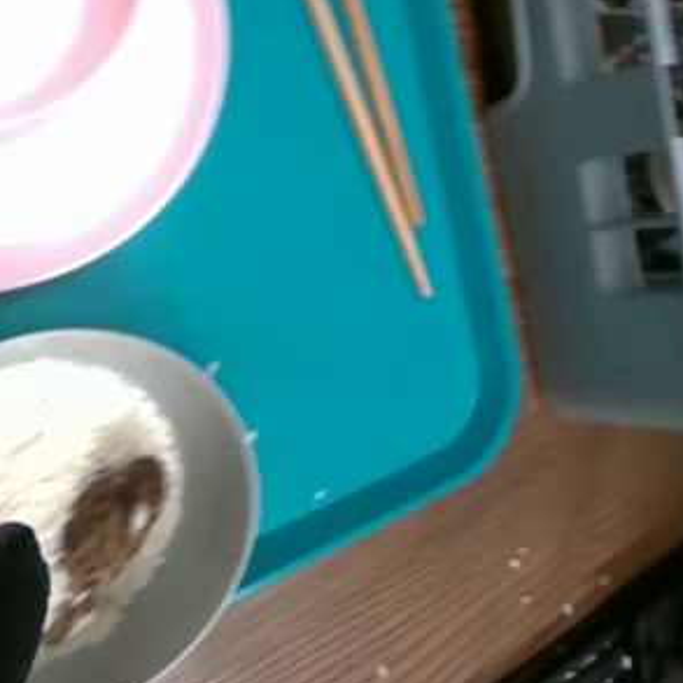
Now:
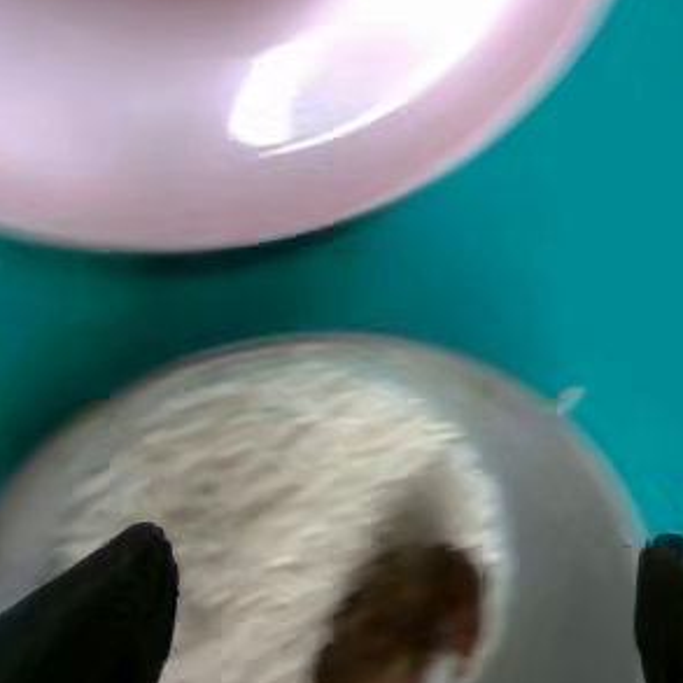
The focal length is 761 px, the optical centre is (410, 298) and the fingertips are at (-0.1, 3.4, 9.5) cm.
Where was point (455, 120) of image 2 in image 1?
[137, 209]
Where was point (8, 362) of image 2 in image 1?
out of view
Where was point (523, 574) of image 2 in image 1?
[188, 467]
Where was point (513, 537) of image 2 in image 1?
[182, 447]
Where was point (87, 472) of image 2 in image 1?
out of view
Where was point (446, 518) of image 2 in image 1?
[138, 443]
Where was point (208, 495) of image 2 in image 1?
out of view
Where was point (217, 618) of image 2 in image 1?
out of view
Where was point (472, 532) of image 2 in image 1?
[154, 447]
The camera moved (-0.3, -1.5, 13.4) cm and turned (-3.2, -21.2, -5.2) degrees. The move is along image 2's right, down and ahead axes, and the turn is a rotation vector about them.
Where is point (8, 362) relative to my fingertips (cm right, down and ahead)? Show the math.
Match in image 1: out of view, so can't triangulate
Depth by eye ≈ 15.1 cm
Right of the camera = (x - centre x) · depth / focal length = (8 - 410) · 15.1 / 761 = -8.0 cm
Down from the camera = (y - centre y) · depth / focal length = (362 - 298) · 15.1 / 761 = 1.3 cm
Offset = (right, down, depth) - fingertips = (-8.0, 1.3, 15.1) - (-0.1, 3.4, 9.5) = (-7.9, -2.1, 5.6) cm
Would closing now pinch that exact spot? no
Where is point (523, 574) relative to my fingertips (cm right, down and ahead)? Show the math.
Match in image 1: (188, 467)
Lens distortion: small
With the camera's turn undone = (188, 467) rotated by (3.2, 21.2, 5.2) degrees = (464, 410)
Parallax in y = 410 - 574 = -164 px
Pixels from centre = 410 - 298 = 112 px
Depth = (focal length · move down - pixels from centre · move ahead) / parallax = (761 · (-1.5) - 112 · 13.4) / (-164) = (-1141.5 - 1500.8) / (-164) = -2642.3 / (-164) = 16.1 cm
Right of the camera = (x - centre x) · depth / focal length = (523 - 410) · 16.1 / 761 = 2.4 cm
Down from the camera = (y - centre y) · depth / focal length = (574 - 298) · 16.1 / 761 = 5.8 cm
Offset = (right, down, depth) - fingertips = (2.4, 5.8, 16.1) - (-0.1, 3.4, 9.5) = (2.5, 2.4, 6.6) cm
Would closing now pinch that exact spot? no
